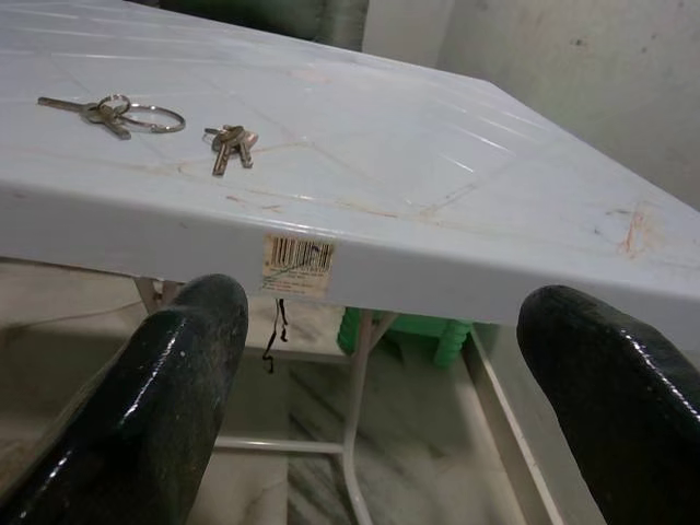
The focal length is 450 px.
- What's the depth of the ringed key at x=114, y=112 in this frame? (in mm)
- approx. 272 mm
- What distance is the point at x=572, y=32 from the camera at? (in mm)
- approx. 999 mm
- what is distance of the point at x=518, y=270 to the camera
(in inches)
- approx. 9.1 in
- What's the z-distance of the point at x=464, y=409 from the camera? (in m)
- approx. 1.114 m
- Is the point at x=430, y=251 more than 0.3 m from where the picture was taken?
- no
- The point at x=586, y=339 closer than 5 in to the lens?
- yes
